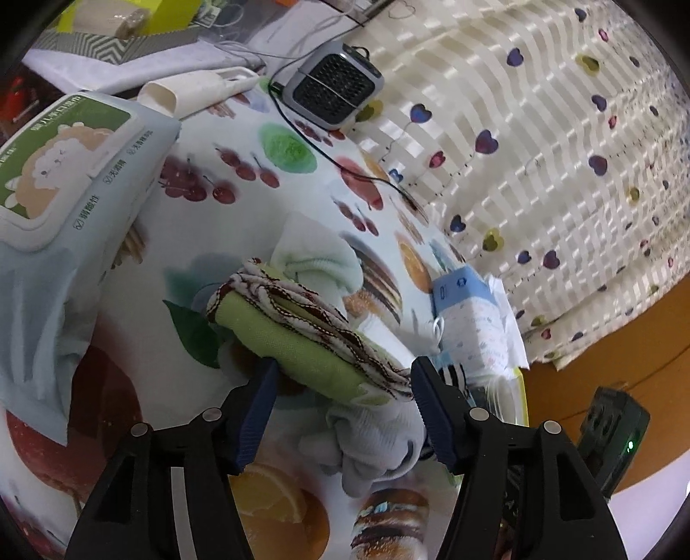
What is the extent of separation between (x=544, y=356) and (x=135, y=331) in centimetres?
122.4

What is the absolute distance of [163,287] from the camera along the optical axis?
0.400ft

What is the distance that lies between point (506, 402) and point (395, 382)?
204 mm

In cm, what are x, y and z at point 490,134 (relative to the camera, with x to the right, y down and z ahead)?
(34.6, -37.5, 47.8)

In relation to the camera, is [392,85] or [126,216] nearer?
[126,216]

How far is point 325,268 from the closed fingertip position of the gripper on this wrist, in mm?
60

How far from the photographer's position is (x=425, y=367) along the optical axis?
0.344 ft

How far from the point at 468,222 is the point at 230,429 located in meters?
0.72

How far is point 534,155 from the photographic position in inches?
17.68

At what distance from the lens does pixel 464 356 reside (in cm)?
25.9

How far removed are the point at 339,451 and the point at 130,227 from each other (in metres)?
0.18

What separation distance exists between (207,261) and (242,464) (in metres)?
0.12

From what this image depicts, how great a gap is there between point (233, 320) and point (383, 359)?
0.238 feet

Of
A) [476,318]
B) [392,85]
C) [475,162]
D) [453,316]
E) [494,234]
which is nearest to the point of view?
[476,318]

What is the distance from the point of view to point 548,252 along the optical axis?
667mm

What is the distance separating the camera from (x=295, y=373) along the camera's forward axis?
4.59 inches

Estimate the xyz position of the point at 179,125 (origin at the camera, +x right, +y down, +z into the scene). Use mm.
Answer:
(-97, -98, 111)

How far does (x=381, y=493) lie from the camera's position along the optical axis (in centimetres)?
15.3

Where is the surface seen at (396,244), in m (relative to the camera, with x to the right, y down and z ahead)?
(0.069, -0.063, 0.340)

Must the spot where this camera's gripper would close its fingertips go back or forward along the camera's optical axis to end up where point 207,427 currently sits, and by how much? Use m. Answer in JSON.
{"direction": "back", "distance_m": 0.062}

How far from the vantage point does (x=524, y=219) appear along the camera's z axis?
59.7cm

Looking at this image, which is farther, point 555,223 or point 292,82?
point 555,223

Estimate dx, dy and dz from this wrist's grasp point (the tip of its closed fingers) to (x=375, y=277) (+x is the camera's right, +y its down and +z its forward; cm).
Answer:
(3.2, -5.0, 13.6)

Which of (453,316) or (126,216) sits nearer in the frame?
(126,216)

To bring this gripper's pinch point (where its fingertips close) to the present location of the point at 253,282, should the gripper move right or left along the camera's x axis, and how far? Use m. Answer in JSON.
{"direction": "left", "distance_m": 0.043}

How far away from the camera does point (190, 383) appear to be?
0.368ft

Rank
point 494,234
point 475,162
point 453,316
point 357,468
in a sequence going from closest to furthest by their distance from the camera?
point 357,468
point 453,316
point 475,162
point 494,234
